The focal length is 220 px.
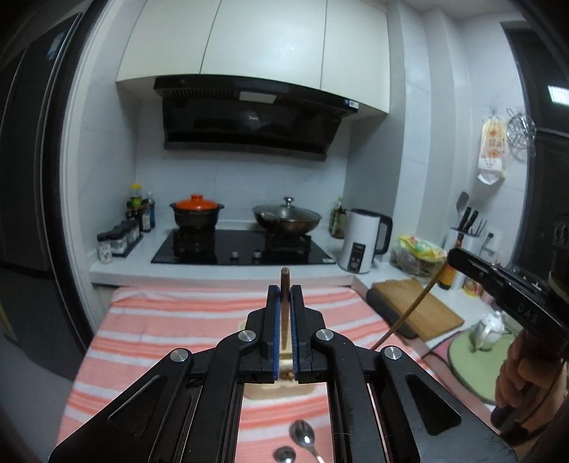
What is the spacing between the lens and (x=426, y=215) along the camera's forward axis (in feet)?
3.01

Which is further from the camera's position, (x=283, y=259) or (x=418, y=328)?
(x=283, y=259)

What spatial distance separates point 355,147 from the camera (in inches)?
47.38

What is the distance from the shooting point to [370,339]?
0.54 m

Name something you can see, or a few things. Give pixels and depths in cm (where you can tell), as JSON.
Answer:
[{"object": "thin chopstick", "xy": [285, 284]}, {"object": "counter", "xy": [213, 272], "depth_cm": 73.3}]

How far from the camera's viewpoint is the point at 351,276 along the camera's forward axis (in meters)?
0.83

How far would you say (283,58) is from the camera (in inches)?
27.36

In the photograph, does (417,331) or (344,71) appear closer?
(417,331)

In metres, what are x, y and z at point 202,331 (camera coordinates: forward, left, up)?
(0.521, 0.215, -0.257)

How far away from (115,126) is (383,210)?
4.318 feet

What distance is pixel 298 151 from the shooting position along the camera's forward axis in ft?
4.00

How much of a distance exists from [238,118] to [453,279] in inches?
48.05

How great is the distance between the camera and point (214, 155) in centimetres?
111.3

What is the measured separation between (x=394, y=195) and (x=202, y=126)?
957 millimetres

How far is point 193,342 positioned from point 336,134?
1307mm

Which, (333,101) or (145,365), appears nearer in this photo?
(145,365)

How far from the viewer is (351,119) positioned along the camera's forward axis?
1.17m

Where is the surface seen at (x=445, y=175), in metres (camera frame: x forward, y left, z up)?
(0.785, -0.755, 0.278)
